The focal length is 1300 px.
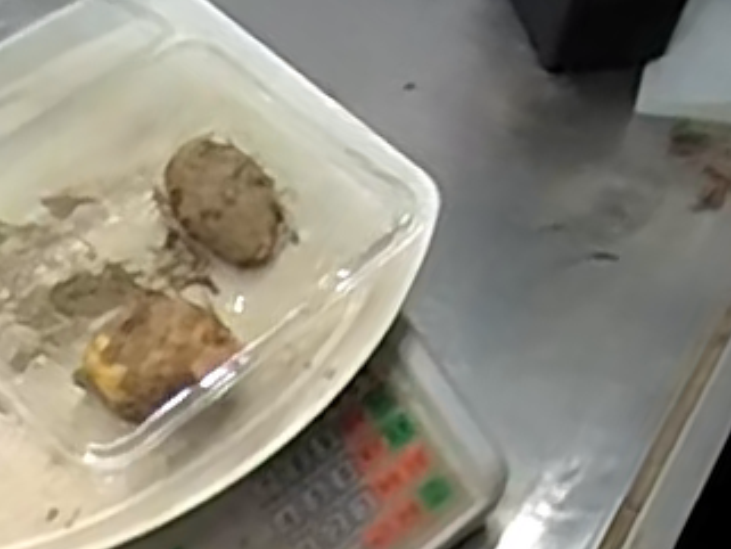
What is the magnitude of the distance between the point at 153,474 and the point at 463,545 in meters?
0.187

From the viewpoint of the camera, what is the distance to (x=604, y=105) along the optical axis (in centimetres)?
77.5

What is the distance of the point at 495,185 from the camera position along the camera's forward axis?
73.5 cm

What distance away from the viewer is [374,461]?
55.8 centimetres

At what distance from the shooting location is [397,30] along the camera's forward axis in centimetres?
83.8

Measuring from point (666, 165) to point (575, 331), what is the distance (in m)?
0.124

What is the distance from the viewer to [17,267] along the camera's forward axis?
516 millimetres

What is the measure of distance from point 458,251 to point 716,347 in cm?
13.5

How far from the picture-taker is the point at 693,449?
620mm

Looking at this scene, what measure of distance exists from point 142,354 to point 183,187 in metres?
0.095

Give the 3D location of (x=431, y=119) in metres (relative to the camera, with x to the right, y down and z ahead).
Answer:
(0.035, -0.086, 0.753)

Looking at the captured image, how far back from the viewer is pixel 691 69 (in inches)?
30.16

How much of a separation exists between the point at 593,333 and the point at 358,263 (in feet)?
0.845

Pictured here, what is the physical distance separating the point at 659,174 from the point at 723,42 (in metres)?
0.081

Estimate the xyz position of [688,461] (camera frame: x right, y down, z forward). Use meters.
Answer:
(0.144, 0.085, 0.617)

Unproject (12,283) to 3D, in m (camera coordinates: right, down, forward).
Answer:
(-0.142, 0.003, 0.513)

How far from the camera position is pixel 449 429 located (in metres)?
0.575

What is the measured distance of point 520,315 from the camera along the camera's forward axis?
27.34 inches
